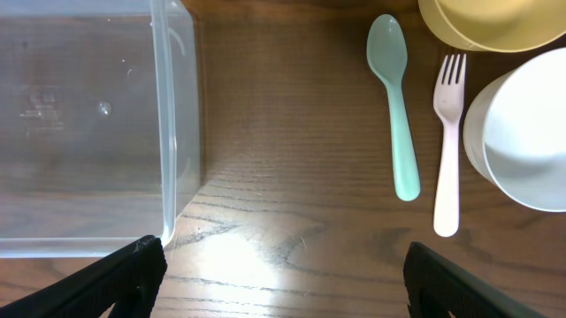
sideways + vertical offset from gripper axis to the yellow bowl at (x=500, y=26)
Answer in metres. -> right: 0.182, up: 0.073
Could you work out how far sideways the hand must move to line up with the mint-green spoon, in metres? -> right: 0.086
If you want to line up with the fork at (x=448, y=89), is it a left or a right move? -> right
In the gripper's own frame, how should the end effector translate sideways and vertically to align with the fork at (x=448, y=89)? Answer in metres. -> right: 0.143, up: 0.023
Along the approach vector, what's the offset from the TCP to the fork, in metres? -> 0.176
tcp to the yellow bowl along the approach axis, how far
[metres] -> 0.191
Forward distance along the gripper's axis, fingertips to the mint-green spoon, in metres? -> 0.185
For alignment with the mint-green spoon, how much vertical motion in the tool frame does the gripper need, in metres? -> up: 0.062
